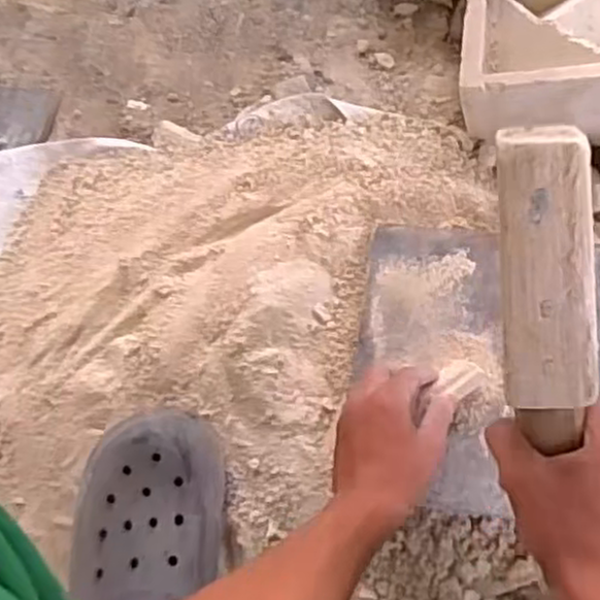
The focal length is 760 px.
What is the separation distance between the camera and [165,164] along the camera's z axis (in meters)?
0.79

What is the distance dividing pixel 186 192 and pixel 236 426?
0.769 feet

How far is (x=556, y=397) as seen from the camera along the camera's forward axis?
396mm

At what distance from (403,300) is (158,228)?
0.24 m

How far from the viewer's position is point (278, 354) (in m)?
0.67

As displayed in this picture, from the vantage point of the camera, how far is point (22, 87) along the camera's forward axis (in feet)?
2.89

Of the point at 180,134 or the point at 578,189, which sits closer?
the point at 578,189

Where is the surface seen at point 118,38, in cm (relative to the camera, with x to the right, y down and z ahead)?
(-22.1, -31.8, 90.5)

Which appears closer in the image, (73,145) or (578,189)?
(578,189)

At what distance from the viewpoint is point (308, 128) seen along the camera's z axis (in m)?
0.80

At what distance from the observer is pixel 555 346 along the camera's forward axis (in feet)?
1.27

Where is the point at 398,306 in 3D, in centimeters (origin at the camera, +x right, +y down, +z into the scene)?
(8.9, 0.5, 68.0)

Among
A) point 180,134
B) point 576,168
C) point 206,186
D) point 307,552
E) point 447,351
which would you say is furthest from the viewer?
point 180,134

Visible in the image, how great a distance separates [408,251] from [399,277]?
27 millimetres

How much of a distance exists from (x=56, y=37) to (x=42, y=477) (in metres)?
0.53

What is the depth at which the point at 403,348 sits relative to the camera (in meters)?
0.67

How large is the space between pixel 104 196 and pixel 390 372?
361 millimetres

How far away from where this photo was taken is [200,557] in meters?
0.61

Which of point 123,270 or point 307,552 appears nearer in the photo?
point 307,552

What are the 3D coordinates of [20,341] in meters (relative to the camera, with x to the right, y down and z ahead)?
(-0.254, 0.034, 0.730)

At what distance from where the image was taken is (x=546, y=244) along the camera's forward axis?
37.0 centimetres

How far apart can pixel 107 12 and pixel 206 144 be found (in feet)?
0.86

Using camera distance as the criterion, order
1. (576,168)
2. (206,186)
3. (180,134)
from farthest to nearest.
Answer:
(180,134) → (206,186) → (576,168)
